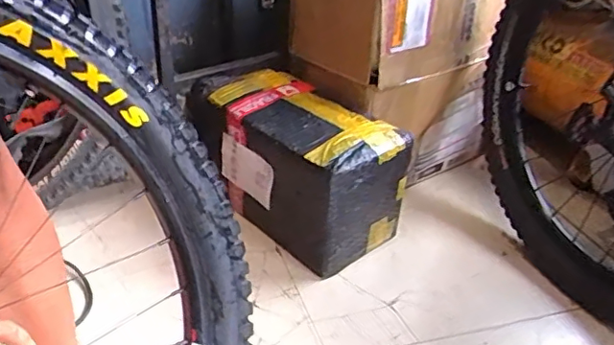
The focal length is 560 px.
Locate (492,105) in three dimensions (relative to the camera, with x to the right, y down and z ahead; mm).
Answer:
(344, -125, 1108)

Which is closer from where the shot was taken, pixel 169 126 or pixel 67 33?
pixel 67 33

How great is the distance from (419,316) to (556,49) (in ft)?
2.061

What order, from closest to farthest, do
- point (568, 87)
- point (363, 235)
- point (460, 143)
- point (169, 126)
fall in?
1. point (169, 126)
2. point (363, 235)
3. point (568, 87)
4. point (460, 143)

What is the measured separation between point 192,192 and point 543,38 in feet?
3.278

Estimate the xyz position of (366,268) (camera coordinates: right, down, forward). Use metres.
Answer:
(0.102, 0.172, 1.021)

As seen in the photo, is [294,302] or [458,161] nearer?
[294,302]

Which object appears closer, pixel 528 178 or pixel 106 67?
pixel 106 67

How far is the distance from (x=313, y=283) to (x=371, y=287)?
99mm

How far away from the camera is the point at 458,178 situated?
119.6 cm

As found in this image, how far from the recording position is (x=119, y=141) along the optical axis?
481mm

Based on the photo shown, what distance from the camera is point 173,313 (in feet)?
2.928

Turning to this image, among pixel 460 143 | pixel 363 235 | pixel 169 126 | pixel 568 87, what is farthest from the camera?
pixel 460 143

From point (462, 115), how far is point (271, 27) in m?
0.506

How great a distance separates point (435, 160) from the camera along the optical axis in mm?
1282

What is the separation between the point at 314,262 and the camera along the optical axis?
0.988m

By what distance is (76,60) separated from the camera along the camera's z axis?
435mm

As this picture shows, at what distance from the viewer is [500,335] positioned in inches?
35.71

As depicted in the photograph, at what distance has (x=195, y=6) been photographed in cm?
128.6

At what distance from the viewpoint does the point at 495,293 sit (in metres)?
0.995

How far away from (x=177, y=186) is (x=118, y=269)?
0.576 m

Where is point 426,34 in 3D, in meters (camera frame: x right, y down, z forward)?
(0.205, -0.242, 1.022)

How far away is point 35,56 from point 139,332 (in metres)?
0.582
